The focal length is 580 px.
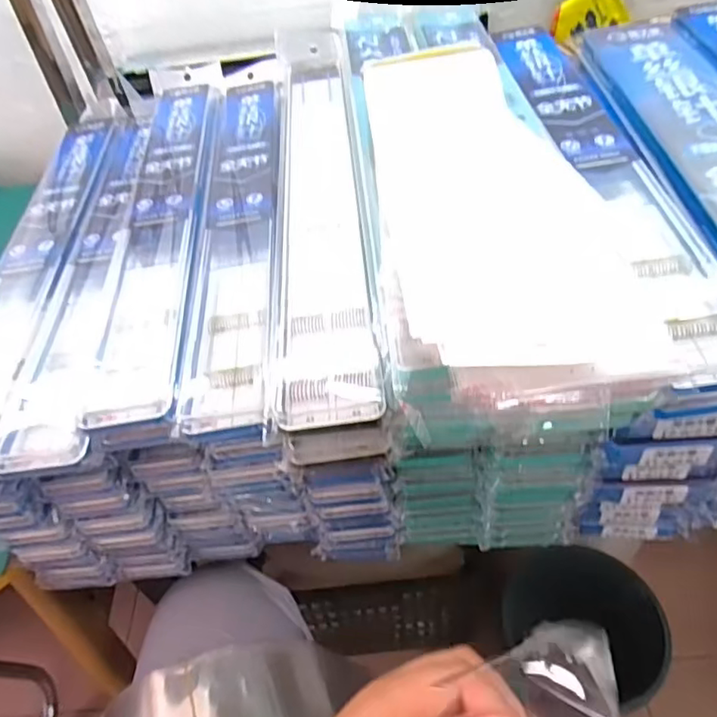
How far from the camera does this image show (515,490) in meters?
0.38

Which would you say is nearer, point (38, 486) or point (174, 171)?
point (38, 486)

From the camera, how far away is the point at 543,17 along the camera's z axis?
75.2cm

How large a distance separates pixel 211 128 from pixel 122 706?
0.51 meters

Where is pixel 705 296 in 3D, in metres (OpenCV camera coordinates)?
(0.191, -0.034, 0.318)

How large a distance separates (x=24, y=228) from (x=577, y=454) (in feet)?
1.56

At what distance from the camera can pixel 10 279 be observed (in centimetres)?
46.1

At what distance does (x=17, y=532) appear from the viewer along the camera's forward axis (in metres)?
0.41

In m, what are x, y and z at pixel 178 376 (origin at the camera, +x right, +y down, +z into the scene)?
(-0.106, 0.010, 0.342)

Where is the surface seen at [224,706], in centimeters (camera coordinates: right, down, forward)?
(-11.0, 28.4, 47.3)

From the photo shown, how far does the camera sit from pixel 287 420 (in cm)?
29.5

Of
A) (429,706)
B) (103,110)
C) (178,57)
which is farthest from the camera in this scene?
(178,57)

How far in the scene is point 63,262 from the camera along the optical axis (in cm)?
45.8

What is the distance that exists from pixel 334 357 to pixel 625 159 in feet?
0.81

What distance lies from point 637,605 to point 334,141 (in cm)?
74.9

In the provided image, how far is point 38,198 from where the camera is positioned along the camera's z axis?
20.76 inches

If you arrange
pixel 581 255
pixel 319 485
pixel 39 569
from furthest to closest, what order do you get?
pixel 39 569 → pixel 319 485 → pixel 581 255

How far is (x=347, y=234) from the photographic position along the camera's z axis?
39.4 centimetres

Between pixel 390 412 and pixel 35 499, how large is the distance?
267 millimetres

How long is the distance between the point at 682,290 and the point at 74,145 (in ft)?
1.91

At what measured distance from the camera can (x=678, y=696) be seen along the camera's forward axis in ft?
3.11

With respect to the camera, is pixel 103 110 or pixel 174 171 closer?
pixel 174 171

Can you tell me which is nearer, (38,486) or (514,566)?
(38,486)
